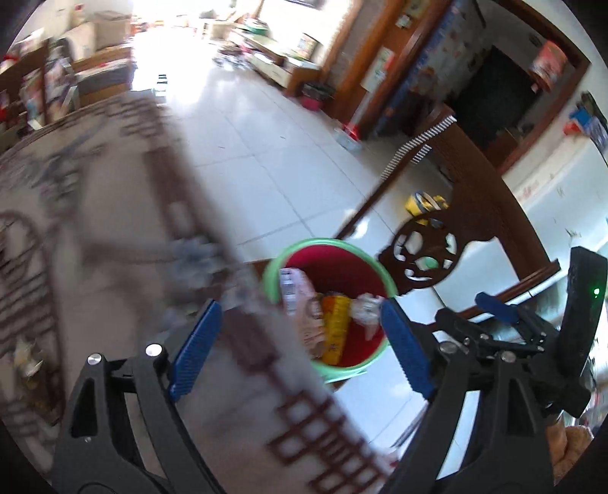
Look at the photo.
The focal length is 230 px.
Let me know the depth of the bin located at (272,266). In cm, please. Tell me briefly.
Looks like 35.4 centimeters.
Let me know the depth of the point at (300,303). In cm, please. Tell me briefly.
Looks like 39.9 centimeters.
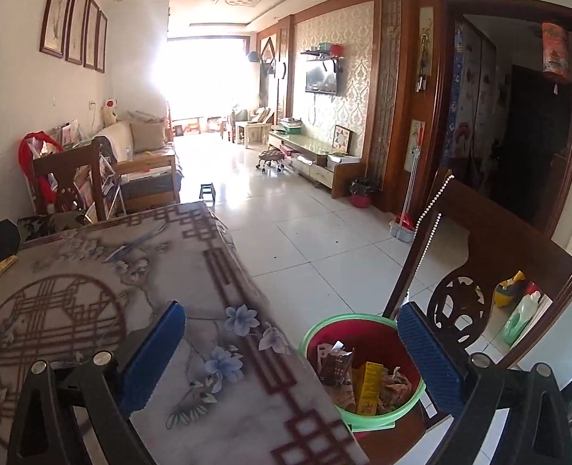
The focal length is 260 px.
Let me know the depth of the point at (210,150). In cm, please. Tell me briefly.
Looks like 441.1 centimeters.
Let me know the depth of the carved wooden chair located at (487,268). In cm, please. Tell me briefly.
Looks like 41.4 centimeters.
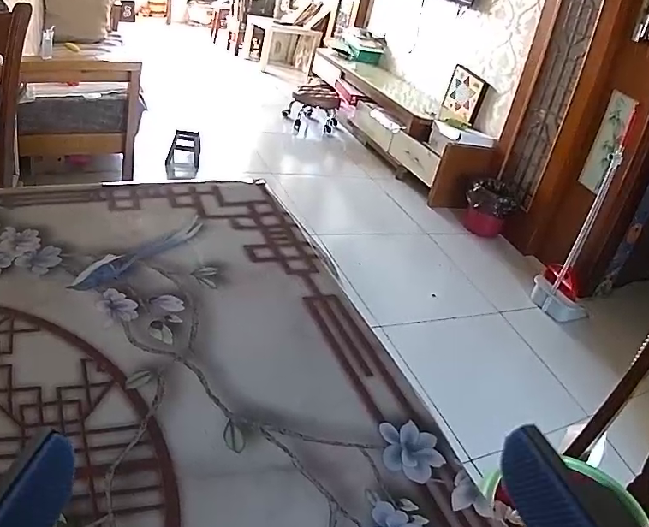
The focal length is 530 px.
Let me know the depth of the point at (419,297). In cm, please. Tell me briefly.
Looks like 202.4 centimeters.
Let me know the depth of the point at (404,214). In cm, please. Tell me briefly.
Looks like 263.3 centimeters.
